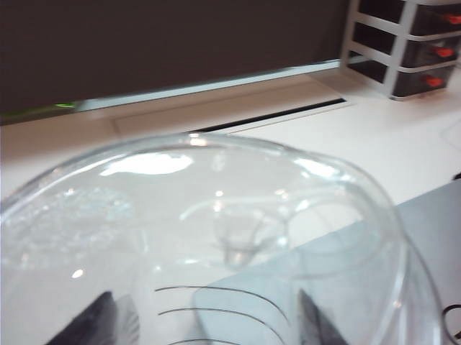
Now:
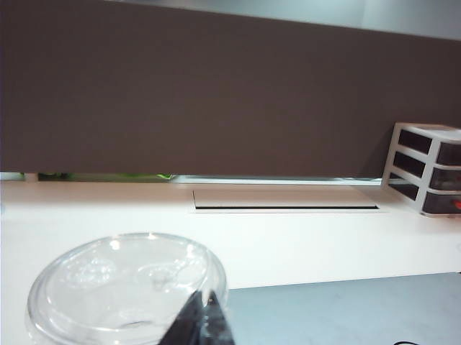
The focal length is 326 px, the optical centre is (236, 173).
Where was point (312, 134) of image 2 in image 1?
[257, 12]
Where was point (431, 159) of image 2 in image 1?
[404, 29]
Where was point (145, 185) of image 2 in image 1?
[41, 123]
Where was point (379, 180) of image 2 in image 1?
[336, 61]
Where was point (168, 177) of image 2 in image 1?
[70, 105]
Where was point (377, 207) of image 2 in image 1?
[343, 99]
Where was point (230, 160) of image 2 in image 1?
[153, 67]
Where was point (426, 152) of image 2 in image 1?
[397, 21]
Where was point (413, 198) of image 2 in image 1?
[380, 80]
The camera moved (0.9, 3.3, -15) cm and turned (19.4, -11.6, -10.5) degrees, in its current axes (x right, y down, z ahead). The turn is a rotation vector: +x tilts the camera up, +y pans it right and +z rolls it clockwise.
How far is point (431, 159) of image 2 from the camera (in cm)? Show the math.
Same point in image 1: (404, 29)
Lens distortion: small
Without the rotation = (404, 29) rotated by (-19.4, 11.6, 10.5) degrees = (497, 177)
Disparity in x = 497 - 431 = 66 px
Pixels from centre = 497 - 236 = 261 px
Depth = (focal length · move right - pixels from centre · move ahead) / disparity = (326 · 0.9 - 261 · (-15)) / 66 = (293.4 - (-3915)) / 66 = 4208.4 / 66 = 63.8 cm
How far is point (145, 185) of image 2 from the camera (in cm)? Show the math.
Same point in image 1: (41, 123)
Lens distortion: small
Without the rotation = (41, 123) rotated by (-19.4, 11.6, 10.5) degrees = (125, 208)
Disparity in y = 208 - 185 = 23 px
Pixels from centre = 208 - 173 = 35 px
Depth = (focal length · move down - pixels from centre · move ahead) / disparity = (326 · 3.3 - 35 · (-15)) / 23 = (1075.8 - (-525)) / 23 = 1600.8 / 23 = 69.6 cm
